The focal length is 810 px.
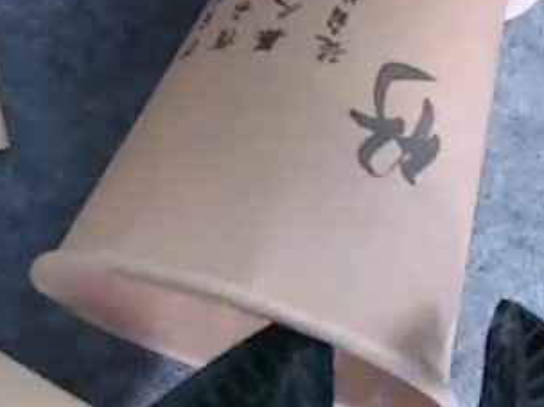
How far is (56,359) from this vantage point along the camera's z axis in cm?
17.5

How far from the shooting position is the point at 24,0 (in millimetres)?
173

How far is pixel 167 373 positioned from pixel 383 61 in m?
0.09

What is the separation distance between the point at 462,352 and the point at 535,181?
0.05 meters

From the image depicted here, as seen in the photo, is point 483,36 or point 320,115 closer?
point 320,115

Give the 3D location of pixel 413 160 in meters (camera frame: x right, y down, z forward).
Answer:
(0.022, -0.007, 0.127)

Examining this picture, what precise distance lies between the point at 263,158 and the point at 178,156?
0.046 feet

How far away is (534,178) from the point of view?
203 millimetres

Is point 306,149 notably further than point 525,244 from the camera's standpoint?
No

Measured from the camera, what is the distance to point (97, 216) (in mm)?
126

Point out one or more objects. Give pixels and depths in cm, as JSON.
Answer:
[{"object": "cup", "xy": [313, 160], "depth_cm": 11.6}]

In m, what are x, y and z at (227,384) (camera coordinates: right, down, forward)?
(-0.006, 0.024, 0.111)

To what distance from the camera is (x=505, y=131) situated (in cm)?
20.1

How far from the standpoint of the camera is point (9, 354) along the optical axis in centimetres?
17.3

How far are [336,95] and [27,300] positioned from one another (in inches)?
3.38

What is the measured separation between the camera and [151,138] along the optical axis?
0.13 meters

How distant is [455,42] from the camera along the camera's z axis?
0.464ft

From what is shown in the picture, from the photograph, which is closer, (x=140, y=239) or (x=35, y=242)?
(x=140, y=239)
